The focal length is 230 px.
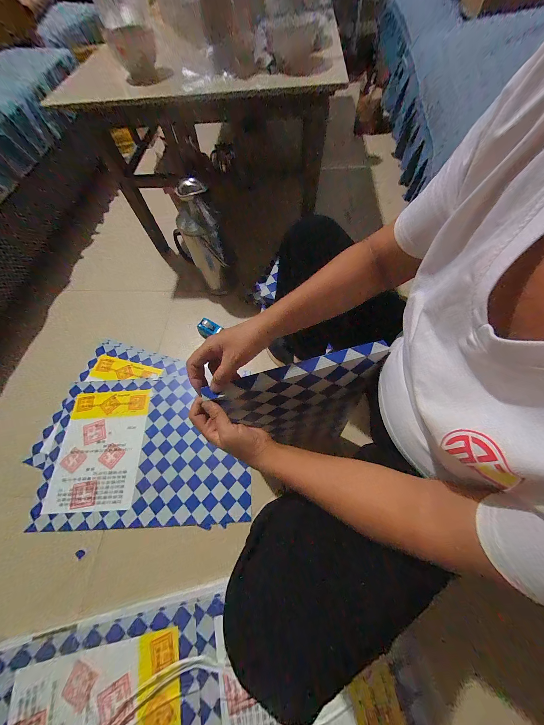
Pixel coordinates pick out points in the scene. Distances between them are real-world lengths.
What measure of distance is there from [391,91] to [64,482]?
219.0 centimetres

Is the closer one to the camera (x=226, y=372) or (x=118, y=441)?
(x=226, y=372)

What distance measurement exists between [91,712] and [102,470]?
0.492 m

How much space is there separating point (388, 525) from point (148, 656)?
2.300ft

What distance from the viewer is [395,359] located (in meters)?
0.374

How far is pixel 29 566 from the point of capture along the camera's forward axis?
2.054ft

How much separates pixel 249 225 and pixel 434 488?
90.4cm

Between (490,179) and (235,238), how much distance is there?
0.808m

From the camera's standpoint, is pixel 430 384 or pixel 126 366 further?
pixel 126 366

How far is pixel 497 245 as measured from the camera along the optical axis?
168 millimetres

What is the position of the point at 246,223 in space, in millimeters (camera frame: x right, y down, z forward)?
(-90, -497, 827)

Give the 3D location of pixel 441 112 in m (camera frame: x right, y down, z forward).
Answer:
(0.674, -0.994, 0.922)

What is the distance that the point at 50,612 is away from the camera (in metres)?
0.578

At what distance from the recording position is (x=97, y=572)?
0.613 metres

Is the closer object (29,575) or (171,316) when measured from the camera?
(29,575)

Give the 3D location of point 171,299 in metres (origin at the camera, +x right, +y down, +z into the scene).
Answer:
(-0.437, -0.274, 1.011)

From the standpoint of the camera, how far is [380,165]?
4.620 feet

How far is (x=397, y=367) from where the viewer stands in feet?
1.209

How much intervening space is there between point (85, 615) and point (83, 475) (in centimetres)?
33.5

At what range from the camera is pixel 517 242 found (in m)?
0.155

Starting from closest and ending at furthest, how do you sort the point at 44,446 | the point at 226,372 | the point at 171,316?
the point at 226,372, the point at 44,446, the point at 171,316

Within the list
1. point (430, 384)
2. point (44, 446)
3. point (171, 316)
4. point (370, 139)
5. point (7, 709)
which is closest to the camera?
point (430, 384)

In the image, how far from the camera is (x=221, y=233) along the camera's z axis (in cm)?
80.2
